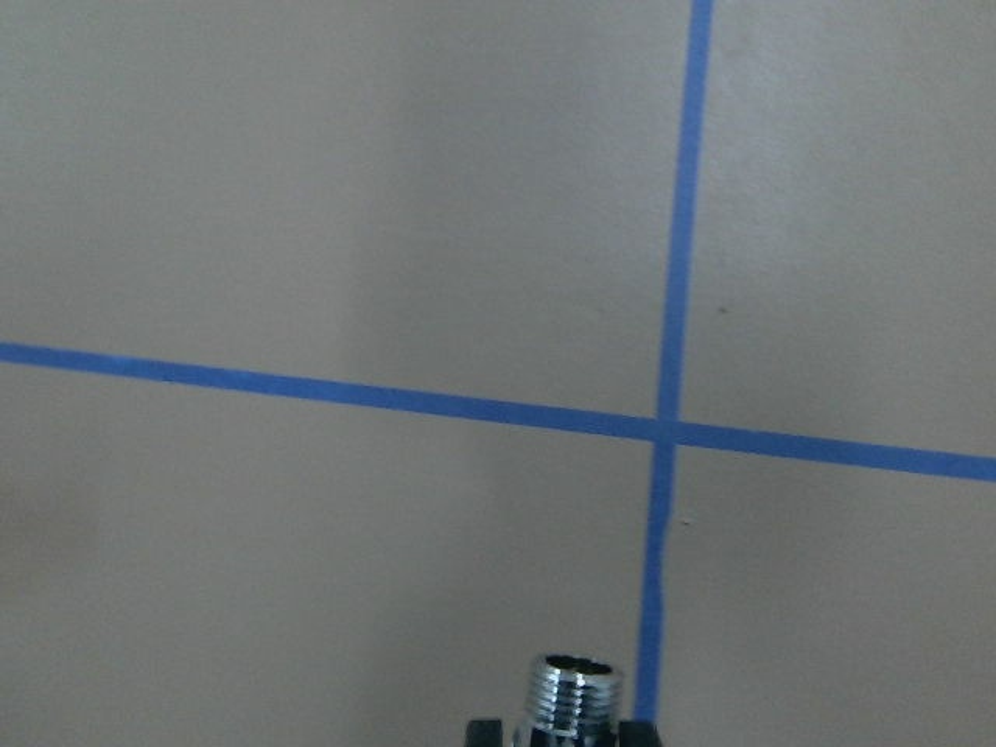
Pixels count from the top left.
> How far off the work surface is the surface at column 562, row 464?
The surface at column 562, row 464 is 0.0 centimetres above the work surface.
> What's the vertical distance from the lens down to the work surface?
The lens's height over the work surface is 32.9 centimetres.
